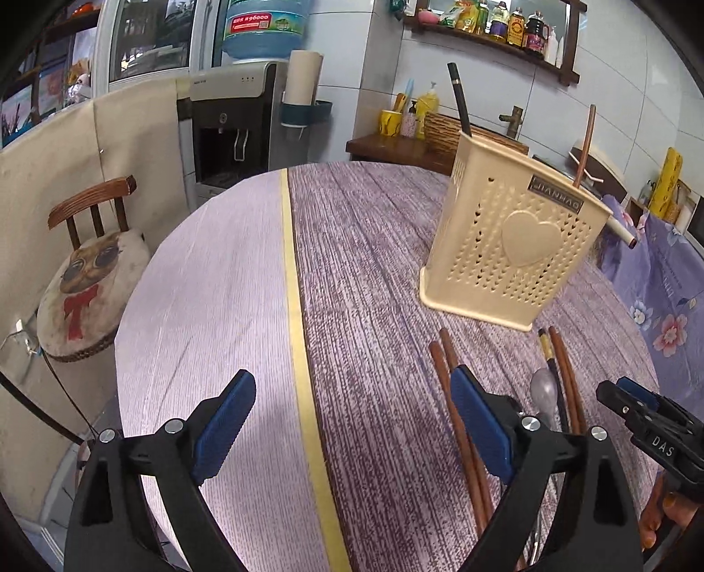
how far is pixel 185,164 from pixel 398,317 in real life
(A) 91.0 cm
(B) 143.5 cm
(A)
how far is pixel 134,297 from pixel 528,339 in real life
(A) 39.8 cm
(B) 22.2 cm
(A)
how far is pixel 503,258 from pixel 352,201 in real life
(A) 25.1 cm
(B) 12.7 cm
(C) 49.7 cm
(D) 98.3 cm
(A)
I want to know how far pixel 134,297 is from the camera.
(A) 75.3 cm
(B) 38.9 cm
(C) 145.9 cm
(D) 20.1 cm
(D)
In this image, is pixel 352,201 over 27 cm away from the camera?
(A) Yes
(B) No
(A)
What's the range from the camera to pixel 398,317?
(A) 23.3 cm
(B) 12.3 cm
(A)
